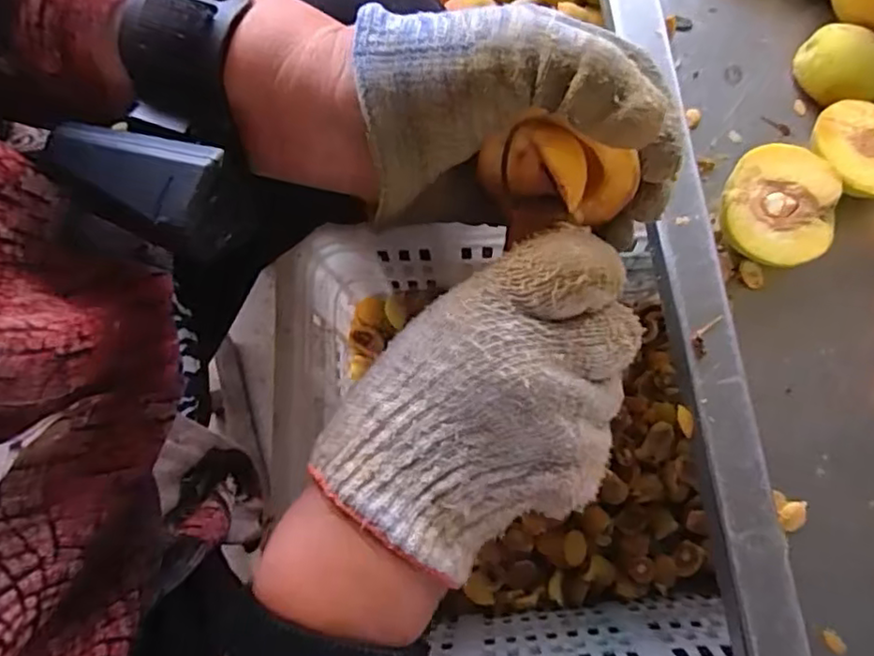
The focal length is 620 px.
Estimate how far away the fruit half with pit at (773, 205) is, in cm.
34.1
